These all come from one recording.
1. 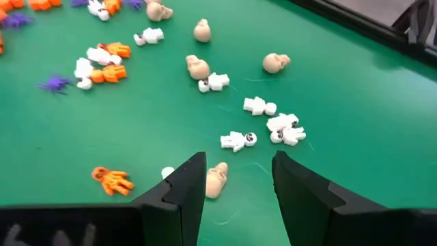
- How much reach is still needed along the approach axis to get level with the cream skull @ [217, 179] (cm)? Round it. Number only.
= 7
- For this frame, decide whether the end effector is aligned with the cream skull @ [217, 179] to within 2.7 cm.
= Nope.
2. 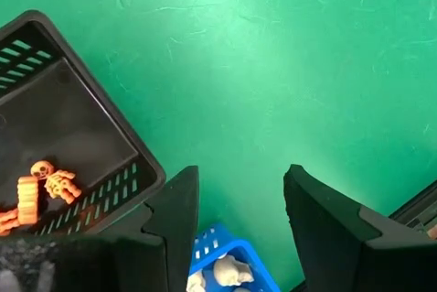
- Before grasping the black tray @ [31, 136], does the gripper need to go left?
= Yep.
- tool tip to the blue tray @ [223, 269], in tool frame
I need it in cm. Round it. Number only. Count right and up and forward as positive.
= [-1, -13, 8]
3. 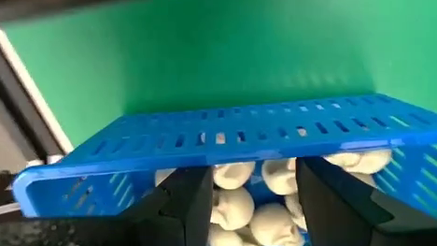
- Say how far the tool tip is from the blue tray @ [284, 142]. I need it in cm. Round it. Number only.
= 2
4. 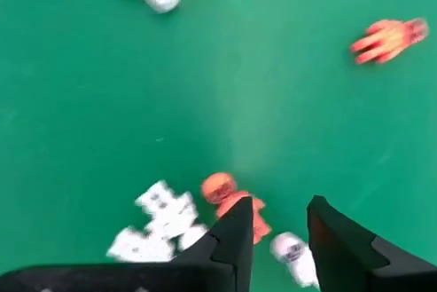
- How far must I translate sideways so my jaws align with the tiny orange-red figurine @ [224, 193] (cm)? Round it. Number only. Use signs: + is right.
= -3
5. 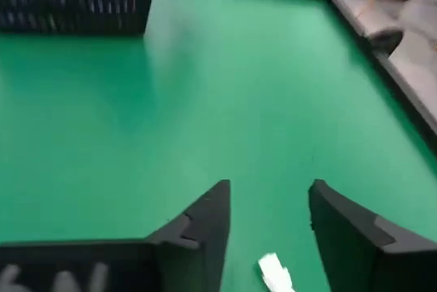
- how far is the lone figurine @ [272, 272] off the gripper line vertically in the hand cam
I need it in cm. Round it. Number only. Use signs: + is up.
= -9
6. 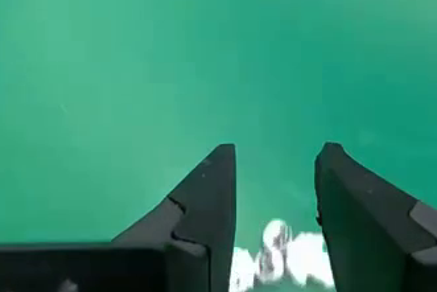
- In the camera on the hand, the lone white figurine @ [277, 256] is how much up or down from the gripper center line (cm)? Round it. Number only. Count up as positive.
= -8
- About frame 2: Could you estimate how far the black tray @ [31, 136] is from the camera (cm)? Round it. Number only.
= 20
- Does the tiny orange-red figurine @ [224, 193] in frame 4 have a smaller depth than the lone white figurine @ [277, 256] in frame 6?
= Yep.
